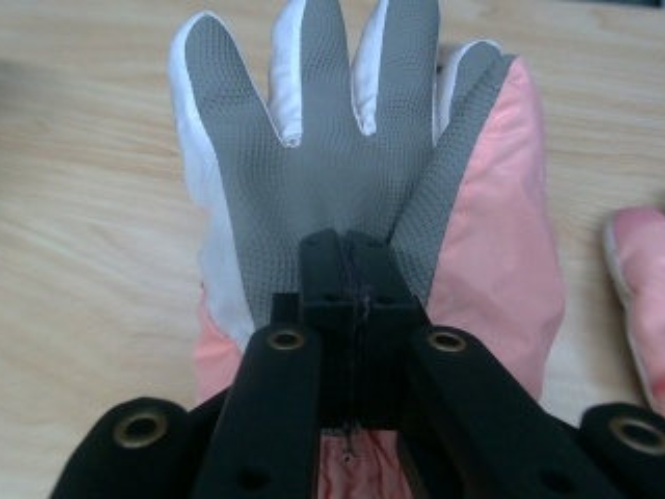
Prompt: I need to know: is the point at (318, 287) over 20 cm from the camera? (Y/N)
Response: N.

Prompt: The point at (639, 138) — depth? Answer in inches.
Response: 10.2 in.

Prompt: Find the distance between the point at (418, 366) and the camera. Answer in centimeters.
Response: 7.0 cm.

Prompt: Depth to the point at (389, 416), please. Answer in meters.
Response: 0.084 m.

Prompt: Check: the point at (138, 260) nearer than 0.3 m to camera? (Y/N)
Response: Y.

